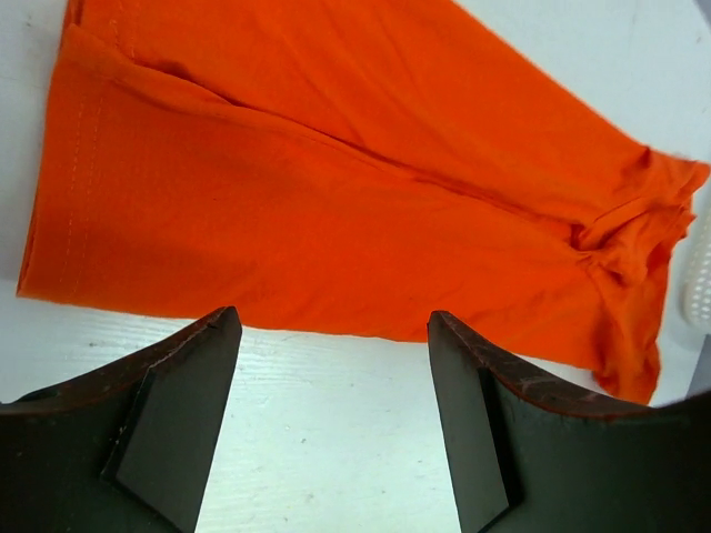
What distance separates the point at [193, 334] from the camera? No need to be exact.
Somewhere near 12 centimetres.

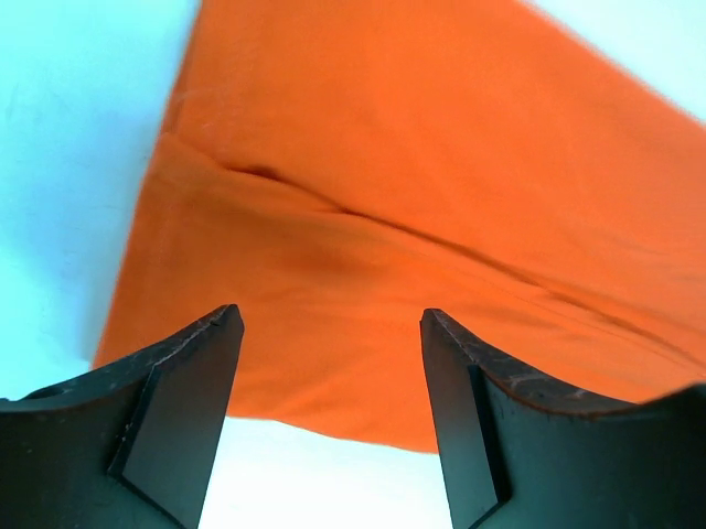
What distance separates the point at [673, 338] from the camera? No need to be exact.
Somewhere near 27 centimetres.

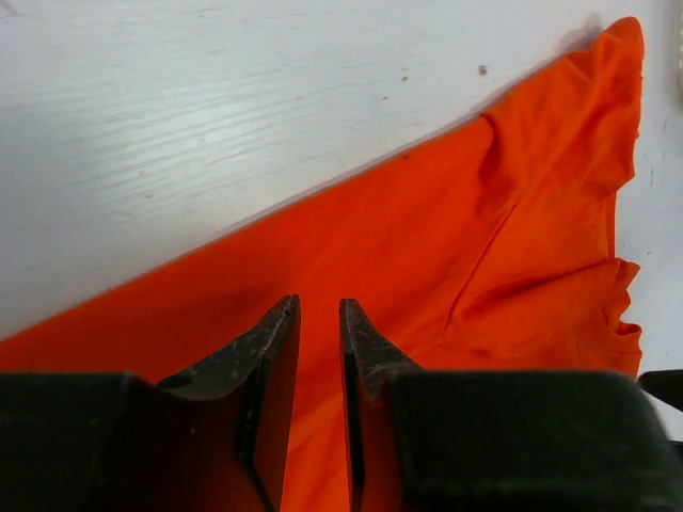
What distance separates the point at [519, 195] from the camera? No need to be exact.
Somewhere near 23 centimetres.

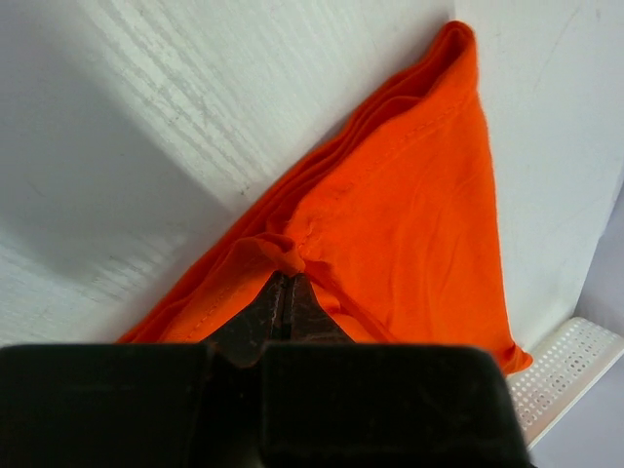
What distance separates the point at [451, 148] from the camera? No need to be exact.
Somewhere near 18 centimetres.

